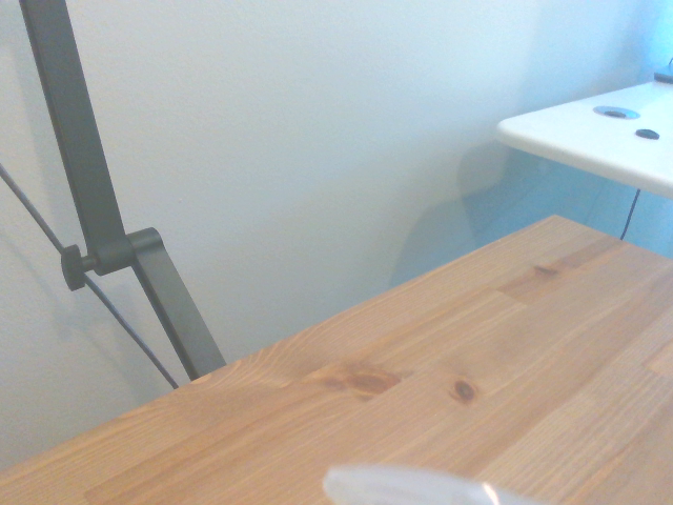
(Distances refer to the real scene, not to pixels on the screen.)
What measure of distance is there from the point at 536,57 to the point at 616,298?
0.637 m

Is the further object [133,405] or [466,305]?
[133,405]

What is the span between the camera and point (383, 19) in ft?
2.600

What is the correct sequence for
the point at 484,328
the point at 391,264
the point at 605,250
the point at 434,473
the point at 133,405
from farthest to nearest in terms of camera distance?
the point at 391,264 > the point at 133,405 > the point at 605,250 > the point at 484,328 > the point at 434,473

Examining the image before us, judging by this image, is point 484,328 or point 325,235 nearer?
point 484,328

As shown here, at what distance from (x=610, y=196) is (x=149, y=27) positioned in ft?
4.001

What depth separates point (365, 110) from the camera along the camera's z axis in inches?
33.10

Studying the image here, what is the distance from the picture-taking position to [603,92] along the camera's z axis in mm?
1252

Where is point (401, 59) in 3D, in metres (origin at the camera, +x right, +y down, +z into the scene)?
(0.089, -0.265, 0.844)

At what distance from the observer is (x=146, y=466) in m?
0.354

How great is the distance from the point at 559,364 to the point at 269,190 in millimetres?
442

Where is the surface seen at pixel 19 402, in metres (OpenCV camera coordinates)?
(-0.332, 0.151, 0.680)

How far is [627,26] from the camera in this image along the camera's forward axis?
1.203 metres

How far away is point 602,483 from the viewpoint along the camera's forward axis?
1.192ft

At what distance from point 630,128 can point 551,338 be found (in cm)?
56.7

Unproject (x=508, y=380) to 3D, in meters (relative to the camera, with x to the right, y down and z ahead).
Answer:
(0.119, 0.082, 0.436)

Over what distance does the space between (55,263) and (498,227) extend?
32.69 inches

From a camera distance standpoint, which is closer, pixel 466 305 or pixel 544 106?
pixel 466 305

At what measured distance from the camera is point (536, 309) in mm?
516

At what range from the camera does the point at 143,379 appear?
30.93 inches

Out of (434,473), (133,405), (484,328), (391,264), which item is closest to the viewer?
(434,473)

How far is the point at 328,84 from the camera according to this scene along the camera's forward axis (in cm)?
77.8

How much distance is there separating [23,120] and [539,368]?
48.0 centimetres
